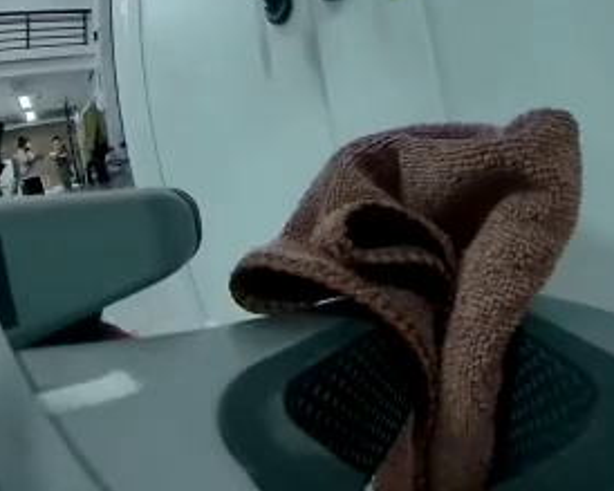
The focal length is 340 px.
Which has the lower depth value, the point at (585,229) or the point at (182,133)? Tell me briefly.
I'd say the point at (585,229).

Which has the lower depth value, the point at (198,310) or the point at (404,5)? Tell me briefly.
I'd say the point at (404,5).

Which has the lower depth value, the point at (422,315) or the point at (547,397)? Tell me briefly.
I'd say the point at (547,397).

